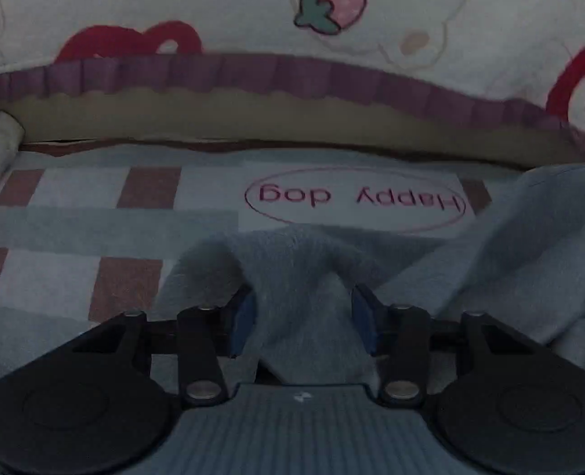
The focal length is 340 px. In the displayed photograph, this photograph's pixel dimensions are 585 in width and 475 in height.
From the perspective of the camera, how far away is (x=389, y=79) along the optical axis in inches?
13.69

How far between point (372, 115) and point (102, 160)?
35.3 cm

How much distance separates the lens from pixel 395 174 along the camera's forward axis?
0.432m

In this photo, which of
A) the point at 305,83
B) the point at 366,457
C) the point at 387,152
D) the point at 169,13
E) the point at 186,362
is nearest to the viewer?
the point at 366,457

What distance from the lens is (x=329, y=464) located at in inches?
1.88

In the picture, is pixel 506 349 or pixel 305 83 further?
pixel 305 83

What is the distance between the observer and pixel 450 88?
1.141ft

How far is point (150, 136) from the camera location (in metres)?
0.410

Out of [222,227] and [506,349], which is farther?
[222,227]

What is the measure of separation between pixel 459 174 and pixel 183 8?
1.397 feet

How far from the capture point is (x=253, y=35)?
0.307 metres

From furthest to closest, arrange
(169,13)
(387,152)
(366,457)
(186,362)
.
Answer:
(387,152), (169,13), (186,362), (366,457)

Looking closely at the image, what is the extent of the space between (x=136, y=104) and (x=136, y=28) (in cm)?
10.5

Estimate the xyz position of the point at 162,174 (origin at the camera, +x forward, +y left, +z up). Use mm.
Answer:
(387, 158, 75)

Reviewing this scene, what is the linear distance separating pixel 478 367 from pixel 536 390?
0.016 meters

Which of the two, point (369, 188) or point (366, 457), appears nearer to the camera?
point (366, 457)

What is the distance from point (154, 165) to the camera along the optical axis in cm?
39.4

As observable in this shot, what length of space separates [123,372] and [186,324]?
2.8cm

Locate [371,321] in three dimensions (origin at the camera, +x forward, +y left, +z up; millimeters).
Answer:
(107, -26, -28)

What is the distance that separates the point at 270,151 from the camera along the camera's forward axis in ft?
1.394

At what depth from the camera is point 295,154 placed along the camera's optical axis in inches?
16.82

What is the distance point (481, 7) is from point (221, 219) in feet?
1.225

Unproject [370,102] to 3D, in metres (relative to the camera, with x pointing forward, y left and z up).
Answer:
(0.375, -0.093, 0.160)
